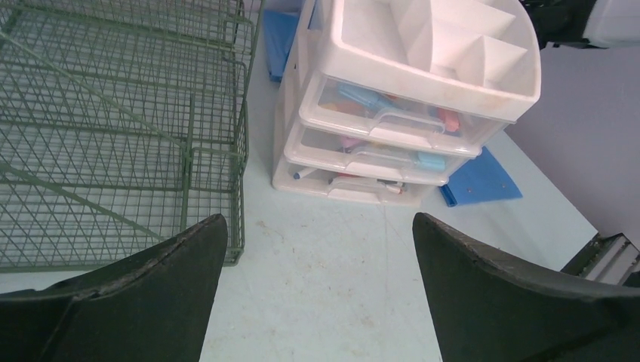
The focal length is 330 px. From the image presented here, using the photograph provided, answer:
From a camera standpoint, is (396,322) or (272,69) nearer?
(396,322)

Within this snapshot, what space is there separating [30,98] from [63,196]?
155 mm

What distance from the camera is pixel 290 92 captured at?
419mm

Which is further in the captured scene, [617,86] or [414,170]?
[617,86]

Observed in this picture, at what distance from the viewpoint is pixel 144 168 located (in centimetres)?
39.0

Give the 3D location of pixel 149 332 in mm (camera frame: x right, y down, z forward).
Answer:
(-45, 39, 84)

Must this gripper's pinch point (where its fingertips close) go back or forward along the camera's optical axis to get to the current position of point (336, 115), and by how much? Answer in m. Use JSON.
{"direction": "forward", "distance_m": 0.190}

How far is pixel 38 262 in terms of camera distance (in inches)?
11.94

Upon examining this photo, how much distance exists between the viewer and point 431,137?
0.373 metres

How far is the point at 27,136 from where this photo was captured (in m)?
0.365

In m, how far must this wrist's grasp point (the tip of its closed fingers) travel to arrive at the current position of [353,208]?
0.321

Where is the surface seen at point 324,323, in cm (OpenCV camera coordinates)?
(0.4, 15.9, 36.3)

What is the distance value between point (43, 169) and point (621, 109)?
0.903 m

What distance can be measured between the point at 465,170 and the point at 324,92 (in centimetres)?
35.5

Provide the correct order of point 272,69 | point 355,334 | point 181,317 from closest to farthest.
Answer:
1. point 181,317
2. point 355,334
3. point 272,69

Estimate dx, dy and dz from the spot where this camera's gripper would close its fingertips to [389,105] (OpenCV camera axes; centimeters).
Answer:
(7.1, -9.6, 18.2)

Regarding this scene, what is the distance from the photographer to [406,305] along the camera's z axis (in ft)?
1.339

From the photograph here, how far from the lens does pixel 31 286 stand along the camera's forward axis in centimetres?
29.2

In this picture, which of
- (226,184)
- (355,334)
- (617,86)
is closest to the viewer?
(355,334)

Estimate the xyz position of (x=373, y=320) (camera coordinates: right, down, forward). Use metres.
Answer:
(0.062, 0.165, 0.384)

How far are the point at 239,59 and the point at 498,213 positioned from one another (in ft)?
1.711

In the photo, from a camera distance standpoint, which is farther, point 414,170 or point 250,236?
point 414,170

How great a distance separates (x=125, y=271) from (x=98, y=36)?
536 millimetres

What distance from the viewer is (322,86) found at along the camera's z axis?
0.304m

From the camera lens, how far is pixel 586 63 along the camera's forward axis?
24.30 inches

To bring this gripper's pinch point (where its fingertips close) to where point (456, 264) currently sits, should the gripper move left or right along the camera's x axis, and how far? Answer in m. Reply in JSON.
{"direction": "right", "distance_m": 0.044}
